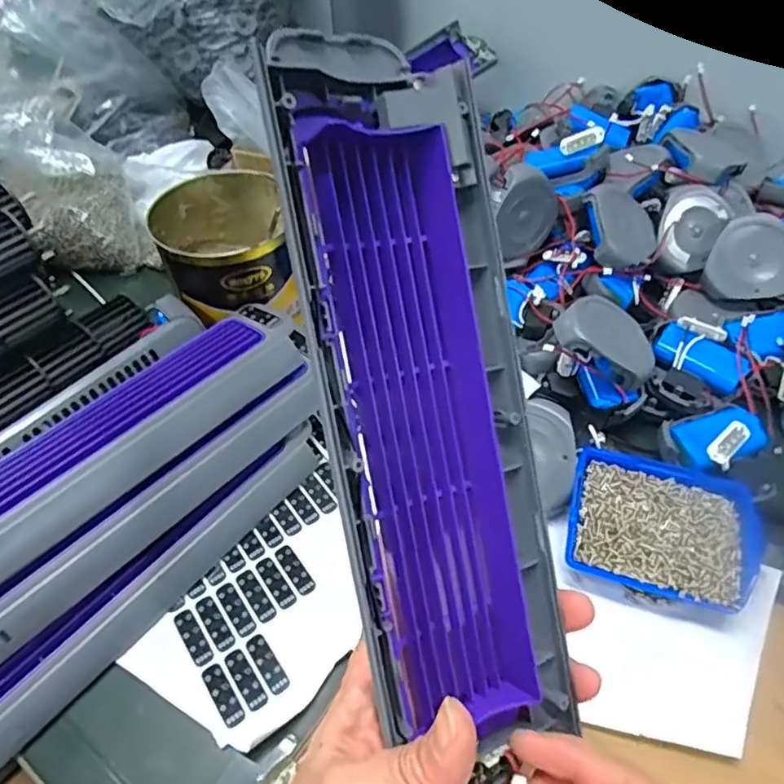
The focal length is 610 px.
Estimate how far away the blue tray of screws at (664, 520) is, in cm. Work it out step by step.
Endpoints: (569, 507), (763, 555)
True size ~ 12.9 cm
Apparent size = sqrt((763 - 569)**2 + (555 - 507)**2) = 200 px
Distance = focal length * true size / apparent size = 610 * 12.9 / 200 = 39.3 cm
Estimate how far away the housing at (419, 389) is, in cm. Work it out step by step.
Endpoints: (364, 36), (483, 747)
True size ~ 26.9 cm
Apparent size = sqrt((483 - 364)**2 + (747 - 36)**2) = 721 px
Distance = focal length * true size / apparent size = 610 * 26.9 / 721 = 22.8 cm
